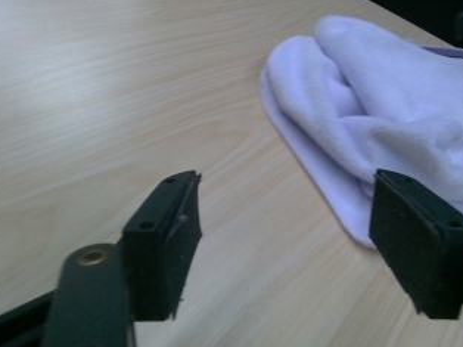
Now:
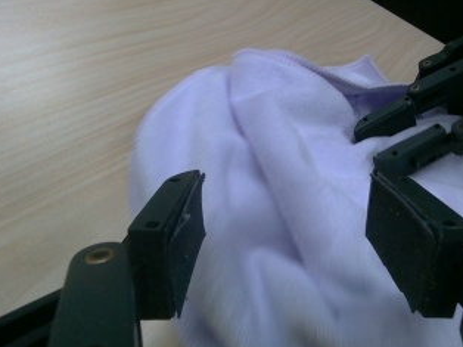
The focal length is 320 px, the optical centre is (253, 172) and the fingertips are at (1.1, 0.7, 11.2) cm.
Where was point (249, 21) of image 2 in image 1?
[288, 28]
